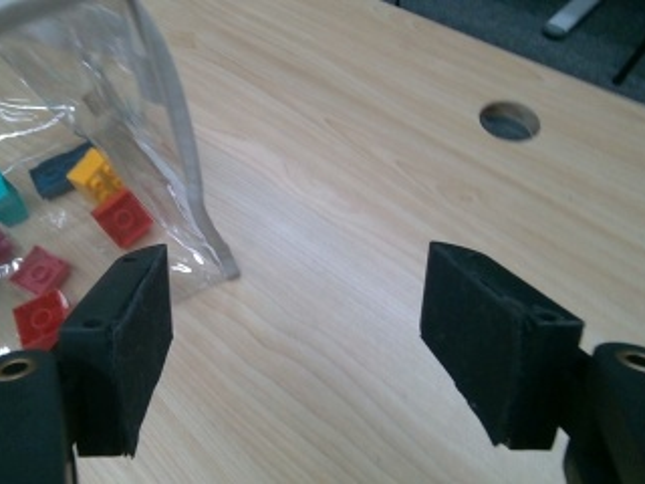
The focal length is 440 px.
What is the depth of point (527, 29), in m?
1.427
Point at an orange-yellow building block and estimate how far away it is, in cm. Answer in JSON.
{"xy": [93, 178], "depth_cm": 33.3}
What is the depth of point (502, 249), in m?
0.311
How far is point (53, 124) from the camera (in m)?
0.411
